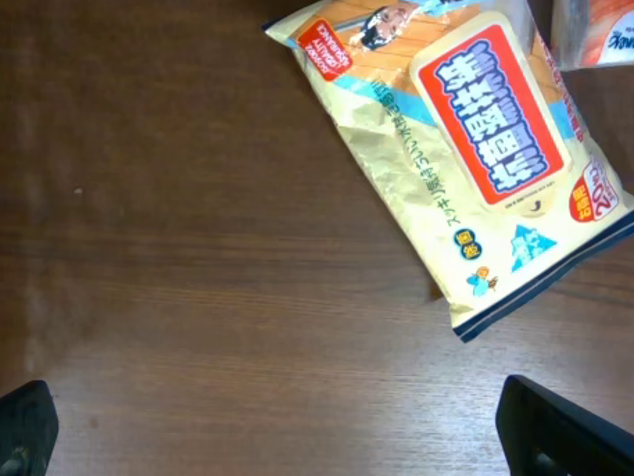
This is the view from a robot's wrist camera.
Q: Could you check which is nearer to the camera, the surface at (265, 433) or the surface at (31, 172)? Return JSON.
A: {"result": "surface at (31, 172)"}
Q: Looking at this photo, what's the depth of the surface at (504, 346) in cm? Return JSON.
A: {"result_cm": 31.9}
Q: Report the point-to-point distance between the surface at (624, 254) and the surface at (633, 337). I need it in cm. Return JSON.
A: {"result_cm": 6.3}
